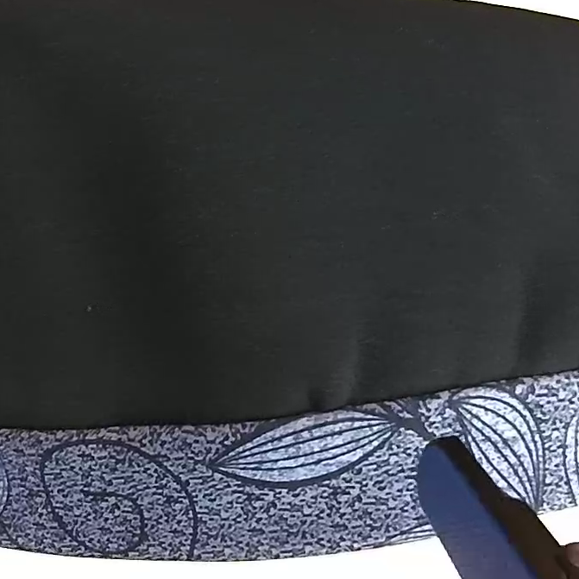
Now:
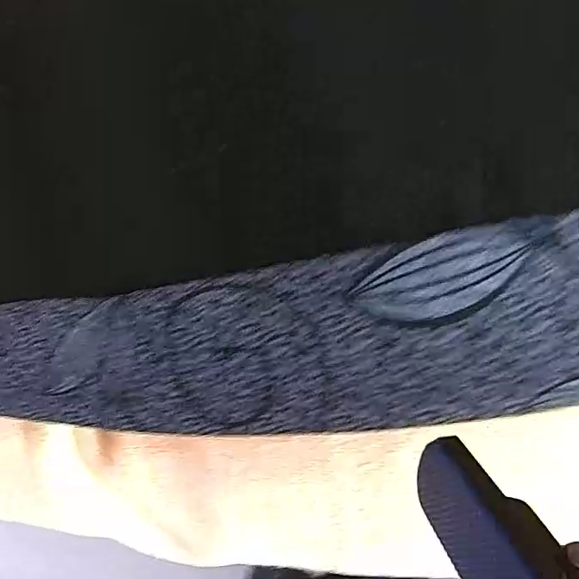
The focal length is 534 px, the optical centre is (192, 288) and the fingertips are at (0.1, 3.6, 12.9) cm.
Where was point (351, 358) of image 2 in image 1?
[219, 508]
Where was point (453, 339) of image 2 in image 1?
[315, 496]
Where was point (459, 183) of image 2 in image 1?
[334, 363]
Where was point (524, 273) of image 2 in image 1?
[386, 446]
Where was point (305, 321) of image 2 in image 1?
[175, 478]
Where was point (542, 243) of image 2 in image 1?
[407, 423]
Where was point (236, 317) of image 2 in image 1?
[108, 469]
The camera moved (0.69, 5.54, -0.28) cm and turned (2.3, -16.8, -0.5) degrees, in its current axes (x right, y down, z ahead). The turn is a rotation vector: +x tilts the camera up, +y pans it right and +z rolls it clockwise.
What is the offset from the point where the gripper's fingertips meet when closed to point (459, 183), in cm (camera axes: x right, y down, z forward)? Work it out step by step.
Same point in image 1: (334, 363)
Lens distortion: large, but it mostly cancels out here
Corrected for the turn = (334, 363) rotated by (-2.3, 16.8, 0.5) degrees = (523, 399)
Shift in y = 399 − 183 = 216 px
Pixels from centre = 399 − 288 = 111 px
Depth = (focal length × move down − pixels from centre × move ahead) / shift = (534 × 5.54 − 111 × (-0.28)) / 216 = (2958.36 − (-31.08)) / 216 = 2989.44 / 216 = 13.8 cm
Right of the camera ≈ 7.7 cm
Down from the camera ≈ -3.0 cm
Offset = (right, down, depth) − fingertips = (7.7, -3.0, 13.8) − (0.1, 3.6, 12.9) = (7.6, -6.6, 0.9) cm
Between the fingers? no
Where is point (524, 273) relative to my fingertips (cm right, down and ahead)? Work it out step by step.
Same point in image 1: (386, 446)
Lens distortion: too large to triangulate
Estimated depth ≈ 12.0 cm
Right of the camera ≈ 8.7 cm
Down from the camera ≈ -0.4 cm
Offset = (right, down, depth) − fingertips = (8.7, -0.4, 12.0) − (0.1, 3.6, 12.9) = (8.6, -4.0, -0.9) cm
Between the fingers? no
